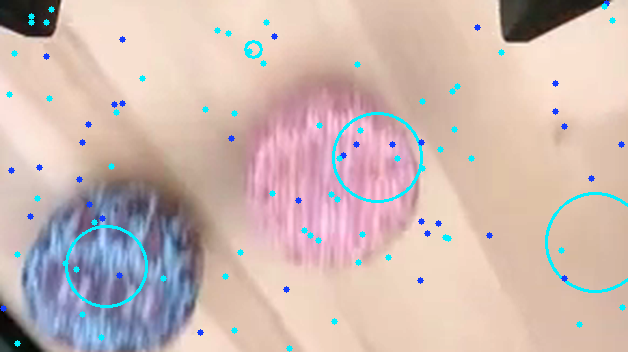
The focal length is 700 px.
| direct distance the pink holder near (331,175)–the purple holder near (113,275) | 8.5 cm |
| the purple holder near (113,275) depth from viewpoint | 25.4 cm |
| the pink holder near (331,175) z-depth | 24.7 cm |
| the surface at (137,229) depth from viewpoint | 25.1 cm |
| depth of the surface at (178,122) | 27.6 cm |
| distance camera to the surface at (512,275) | 31.4 cm |
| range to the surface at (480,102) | 27.9 cm |
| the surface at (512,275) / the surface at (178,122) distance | 16.1 cm |
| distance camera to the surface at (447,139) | 28.5 cm |
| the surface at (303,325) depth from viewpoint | 31.8 cm |
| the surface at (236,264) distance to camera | 30.4 cm |
